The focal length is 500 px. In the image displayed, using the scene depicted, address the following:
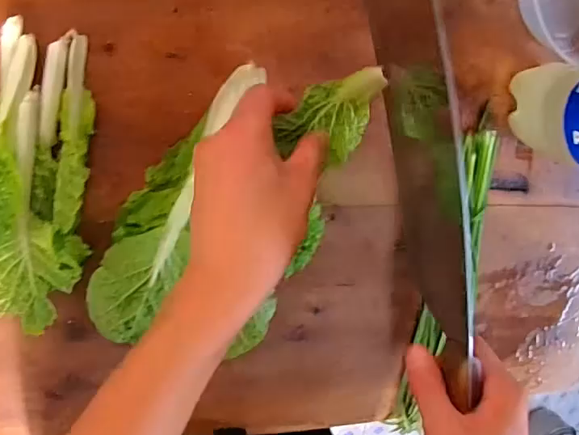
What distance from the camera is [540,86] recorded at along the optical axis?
349 mm

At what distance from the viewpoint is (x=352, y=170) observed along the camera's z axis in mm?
389

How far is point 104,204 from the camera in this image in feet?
1.138

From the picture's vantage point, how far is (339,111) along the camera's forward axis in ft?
1.069

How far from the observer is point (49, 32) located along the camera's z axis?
0.975 feet

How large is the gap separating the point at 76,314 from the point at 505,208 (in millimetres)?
383

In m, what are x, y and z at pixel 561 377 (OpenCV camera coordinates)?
(0.344, 0.185, 0.531)

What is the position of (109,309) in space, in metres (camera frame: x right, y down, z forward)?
(-0.137, 0.068, 0.355)

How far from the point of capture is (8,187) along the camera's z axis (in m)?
0.302

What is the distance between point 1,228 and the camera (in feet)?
1.012

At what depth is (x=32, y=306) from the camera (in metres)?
0.335

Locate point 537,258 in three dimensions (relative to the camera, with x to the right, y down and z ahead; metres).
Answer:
(0.252, 0.033, 0.461)

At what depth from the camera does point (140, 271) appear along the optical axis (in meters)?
0.352
